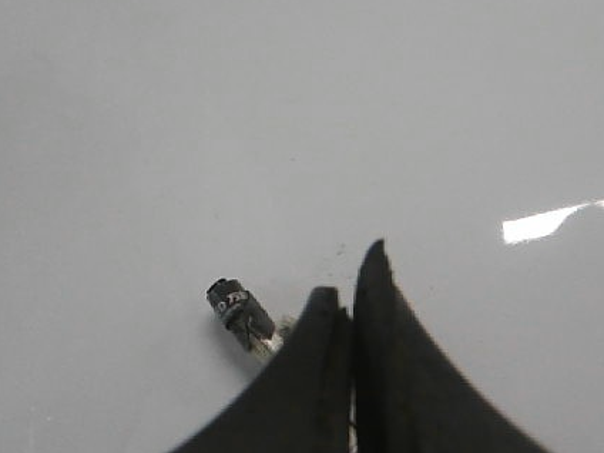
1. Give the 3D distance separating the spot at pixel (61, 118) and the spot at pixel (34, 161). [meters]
They're about 0.031 m apart.
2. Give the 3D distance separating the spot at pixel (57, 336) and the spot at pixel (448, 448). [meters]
They're about 0.396 m apart.
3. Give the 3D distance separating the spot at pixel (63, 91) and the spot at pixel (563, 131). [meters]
They're about 0.304 m apart.
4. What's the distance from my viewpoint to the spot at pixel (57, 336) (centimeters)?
The depth is 43.3 cm.
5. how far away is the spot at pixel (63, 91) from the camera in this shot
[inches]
It's roughly 17.6 in from the lens.
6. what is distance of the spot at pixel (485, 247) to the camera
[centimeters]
The camera is 38.2 cm from the spot at pixel (485, 247).
